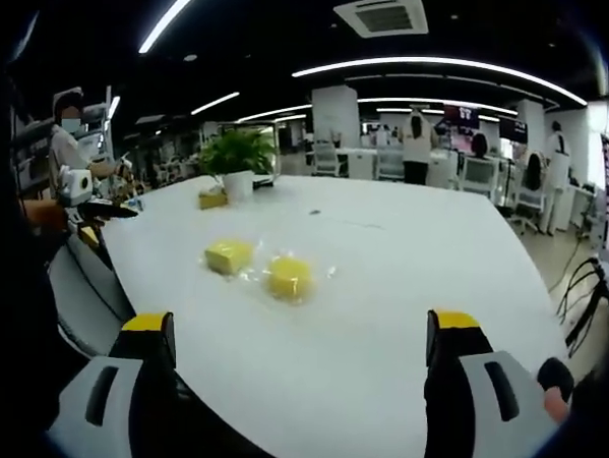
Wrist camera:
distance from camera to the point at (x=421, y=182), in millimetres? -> 2472 millimetres.
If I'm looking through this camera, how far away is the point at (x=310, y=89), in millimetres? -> 4956 millimetres.
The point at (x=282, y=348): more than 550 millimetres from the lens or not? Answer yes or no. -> No.
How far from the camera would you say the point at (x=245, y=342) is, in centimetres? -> 26.1 centimetres.
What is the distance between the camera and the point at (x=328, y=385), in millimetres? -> 196 millimetres.
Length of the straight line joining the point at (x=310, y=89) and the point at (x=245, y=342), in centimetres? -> 613.9 centimetres.
